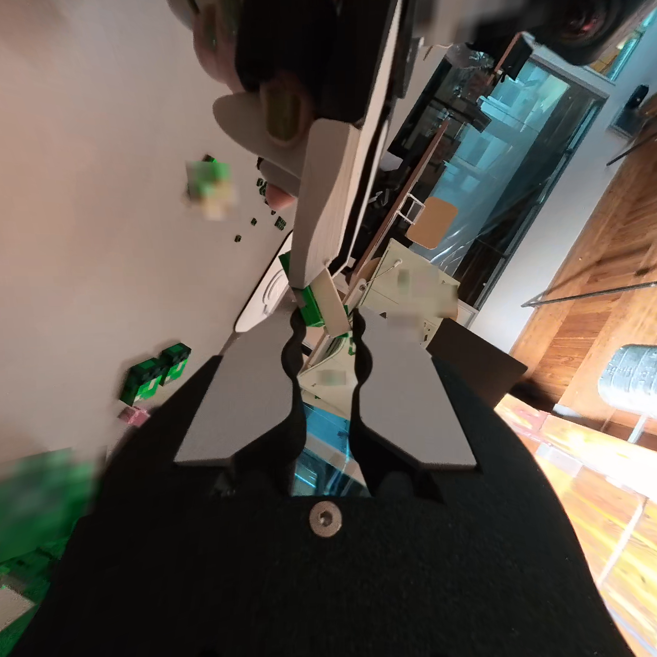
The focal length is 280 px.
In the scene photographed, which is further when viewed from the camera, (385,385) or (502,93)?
(502,93)

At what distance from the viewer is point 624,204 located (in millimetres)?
3877

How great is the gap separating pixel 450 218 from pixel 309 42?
2.132 m

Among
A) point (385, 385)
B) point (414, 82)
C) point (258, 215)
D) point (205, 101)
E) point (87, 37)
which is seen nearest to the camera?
point (385, 385)

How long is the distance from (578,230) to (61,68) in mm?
5471

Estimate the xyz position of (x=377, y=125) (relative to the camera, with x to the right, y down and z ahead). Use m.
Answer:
(0.023, -0.093, 0.126)

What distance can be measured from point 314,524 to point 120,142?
22.3 centimetres

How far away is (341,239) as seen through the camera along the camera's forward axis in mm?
105

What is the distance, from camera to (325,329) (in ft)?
0.396

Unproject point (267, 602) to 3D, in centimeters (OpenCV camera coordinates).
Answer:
(-0.9, 4.0, 4.0)

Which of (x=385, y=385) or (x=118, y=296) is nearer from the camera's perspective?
(x=385, y=385)

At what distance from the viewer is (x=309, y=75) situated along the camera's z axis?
0.085 m

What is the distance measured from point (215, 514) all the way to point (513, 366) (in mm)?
734

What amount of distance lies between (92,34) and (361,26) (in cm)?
14.3

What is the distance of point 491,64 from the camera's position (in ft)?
8.845

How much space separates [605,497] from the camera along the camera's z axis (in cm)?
230.3

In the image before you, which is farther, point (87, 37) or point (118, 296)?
point (118, 296)

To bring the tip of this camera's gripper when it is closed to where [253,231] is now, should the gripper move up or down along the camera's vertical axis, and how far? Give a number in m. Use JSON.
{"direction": "up", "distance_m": 0.122}

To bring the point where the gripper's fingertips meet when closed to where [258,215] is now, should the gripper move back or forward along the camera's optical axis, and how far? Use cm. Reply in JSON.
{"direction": "forward", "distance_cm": 22.1}

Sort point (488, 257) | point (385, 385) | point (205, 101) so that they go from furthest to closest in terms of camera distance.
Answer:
point (488, 257) > point (205, 101) > point (385, 385)

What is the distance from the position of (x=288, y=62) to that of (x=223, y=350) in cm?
50.1

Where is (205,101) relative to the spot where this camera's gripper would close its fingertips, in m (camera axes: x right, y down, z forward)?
(-0.090, -0.155, 0.057)

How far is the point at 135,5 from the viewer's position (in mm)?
137

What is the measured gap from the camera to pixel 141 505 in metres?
0.054

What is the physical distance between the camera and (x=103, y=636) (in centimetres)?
3.7

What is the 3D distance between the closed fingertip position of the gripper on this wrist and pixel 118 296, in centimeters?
19.5

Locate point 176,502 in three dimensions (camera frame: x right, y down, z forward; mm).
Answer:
(-30, 35, 55)
